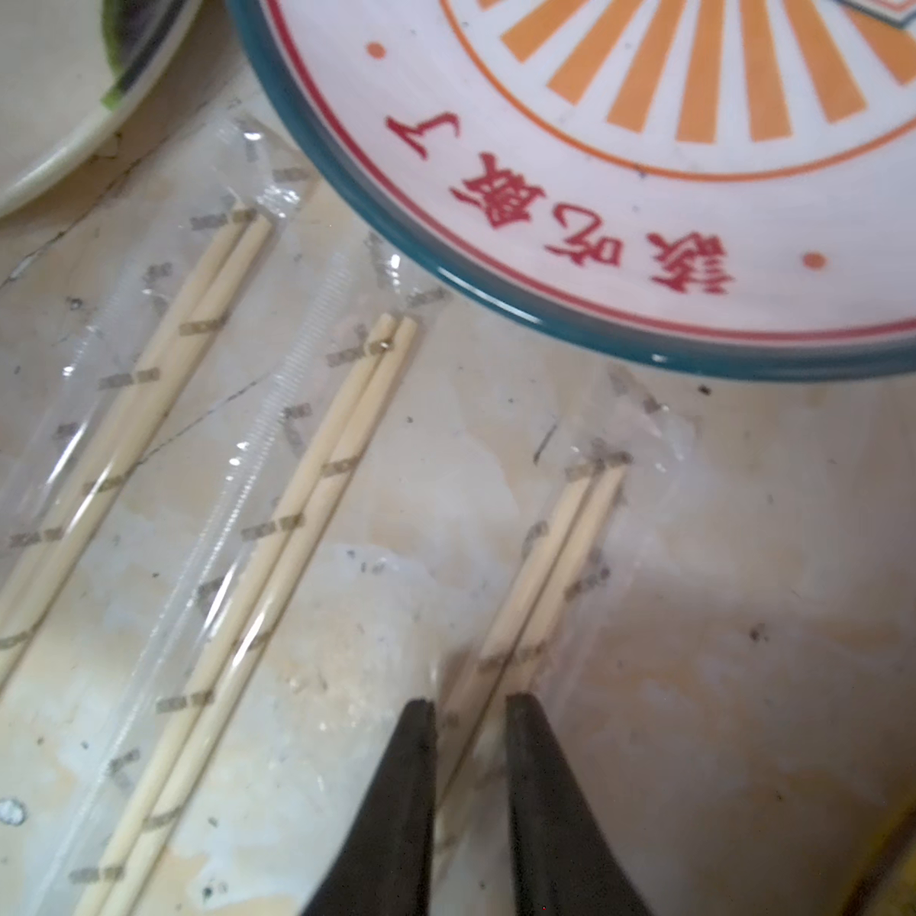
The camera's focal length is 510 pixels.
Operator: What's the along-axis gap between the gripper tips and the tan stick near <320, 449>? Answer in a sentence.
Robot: The axial distance from the jaws to the tan stick near <320, 449> is 0.037 meters.
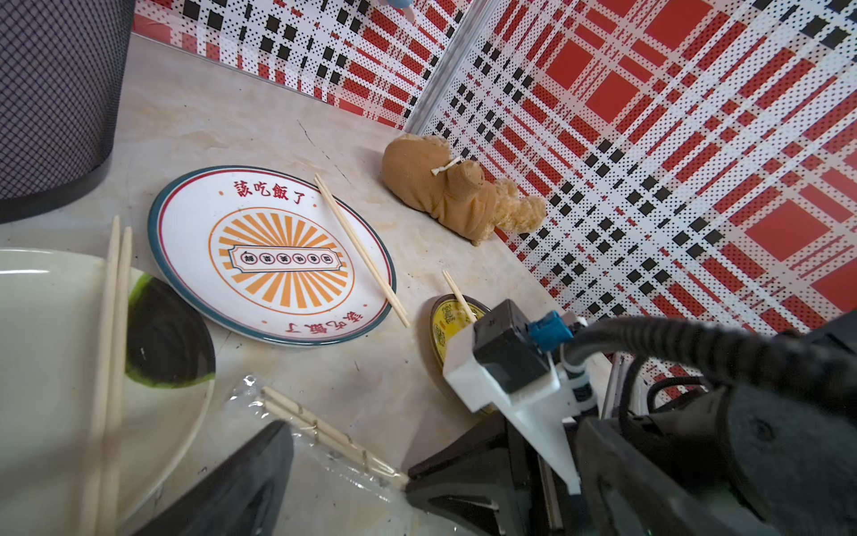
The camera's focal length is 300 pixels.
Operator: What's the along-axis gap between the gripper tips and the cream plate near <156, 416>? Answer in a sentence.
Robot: The axial distance from the jaws to the cream plate near <156, 416> is 0.045 meters.
